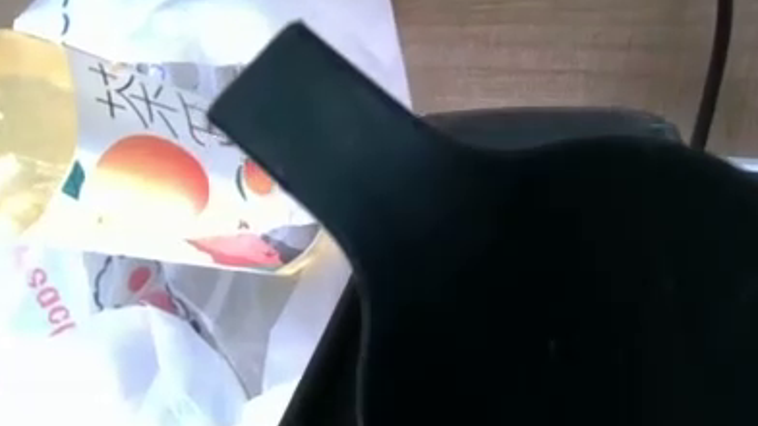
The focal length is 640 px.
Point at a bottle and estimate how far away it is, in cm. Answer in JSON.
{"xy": [72, 153], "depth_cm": 20.0}
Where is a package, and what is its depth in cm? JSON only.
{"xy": [111, 368], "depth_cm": 32.9}
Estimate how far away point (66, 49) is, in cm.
21.4
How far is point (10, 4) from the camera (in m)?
0.54
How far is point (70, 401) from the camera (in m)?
0.33
